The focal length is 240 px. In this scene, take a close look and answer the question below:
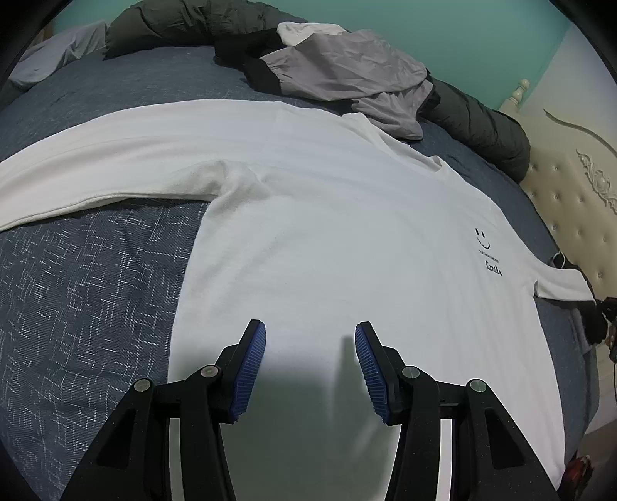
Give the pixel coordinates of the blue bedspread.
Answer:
(89, 278)

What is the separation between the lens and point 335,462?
89 mm

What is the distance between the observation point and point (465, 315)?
0.18m

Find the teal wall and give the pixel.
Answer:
(481,34)

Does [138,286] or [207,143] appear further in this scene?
[207,143]

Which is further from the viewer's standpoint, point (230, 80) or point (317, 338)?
point (230, 80)

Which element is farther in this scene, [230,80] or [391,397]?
[230,80]

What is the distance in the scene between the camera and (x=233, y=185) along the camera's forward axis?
0.15 m

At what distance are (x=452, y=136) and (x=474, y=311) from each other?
0.81 metres

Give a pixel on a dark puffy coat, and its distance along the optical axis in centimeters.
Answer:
[481, 119], 61.0 centimeters

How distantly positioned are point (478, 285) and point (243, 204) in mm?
247

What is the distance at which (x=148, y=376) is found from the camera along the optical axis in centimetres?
8.8

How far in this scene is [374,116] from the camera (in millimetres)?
333

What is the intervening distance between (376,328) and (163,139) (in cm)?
21.6

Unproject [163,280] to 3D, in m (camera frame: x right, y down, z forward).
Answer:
(-0.081, 0.010, 0.115)

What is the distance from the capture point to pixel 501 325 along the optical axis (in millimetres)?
196

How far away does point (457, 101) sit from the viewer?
0.60 metres

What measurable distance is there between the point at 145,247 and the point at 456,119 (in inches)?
37.55

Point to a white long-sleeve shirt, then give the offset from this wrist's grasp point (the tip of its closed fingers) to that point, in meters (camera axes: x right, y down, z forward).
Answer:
(328,231), offset (0.015, -0.057, 0.036)

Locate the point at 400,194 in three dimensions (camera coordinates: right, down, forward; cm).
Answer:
(9.9, -7.4, 23.4)

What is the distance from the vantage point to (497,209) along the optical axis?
0.36 m
